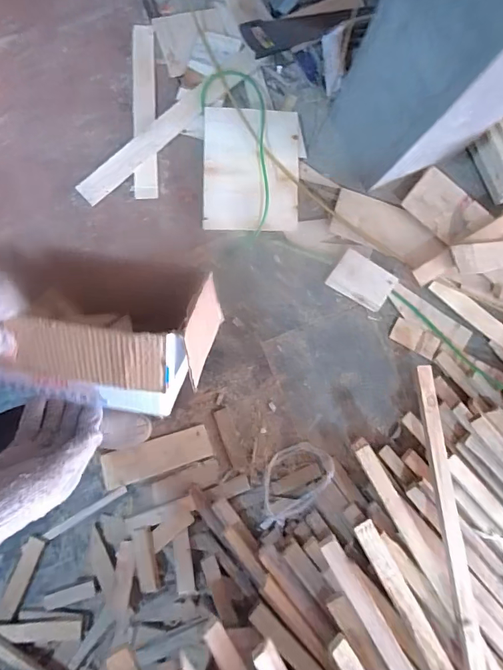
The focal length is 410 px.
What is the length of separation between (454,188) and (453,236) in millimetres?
128

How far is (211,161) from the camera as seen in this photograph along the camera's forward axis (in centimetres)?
105.6

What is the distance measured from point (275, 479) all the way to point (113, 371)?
68.6 cm

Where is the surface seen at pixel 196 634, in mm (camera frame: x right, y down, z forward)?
(-114, 601, 951)

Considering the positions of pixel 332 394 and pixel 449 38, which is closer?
pixel 449 38

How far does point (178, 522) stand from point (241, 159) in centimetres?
89.2

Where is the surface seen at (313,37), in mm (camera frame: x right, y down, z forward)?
(171, -818, 1019)

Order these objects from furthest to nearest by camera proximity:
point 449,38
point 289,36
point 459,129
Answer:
point 289,36 → point 459,129 → point 449,38

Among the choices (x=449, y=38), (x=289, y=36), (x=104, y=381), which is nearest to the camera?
(x=104, y=381)

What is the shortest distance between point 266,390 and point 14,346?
2.315 feet

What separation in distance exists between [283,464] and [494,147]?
932 mm

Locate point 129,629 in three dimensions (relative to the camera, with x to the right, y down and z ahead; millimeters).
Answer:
(-260, 608, 974)

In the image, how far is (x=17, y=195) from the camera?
1045 millimetres

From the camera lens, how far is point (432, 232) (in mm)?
1076

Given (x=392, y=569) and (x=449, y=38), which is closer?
(x=449, y=38)

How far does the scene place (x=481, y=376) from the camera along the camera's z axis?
1.064 metres

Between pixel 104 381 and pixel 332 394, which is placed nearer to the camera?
pixel 104 381

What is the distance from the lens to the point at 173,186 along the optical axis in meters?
1.070

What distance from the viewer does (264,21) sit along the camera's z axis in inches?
40.43

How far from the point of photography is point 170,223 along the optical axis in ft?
3.556

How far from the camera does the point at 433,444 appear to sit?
3.180 ft

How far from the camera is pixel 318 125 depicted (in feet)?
3.643

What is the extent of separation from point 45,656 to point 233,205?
1069 millimetres
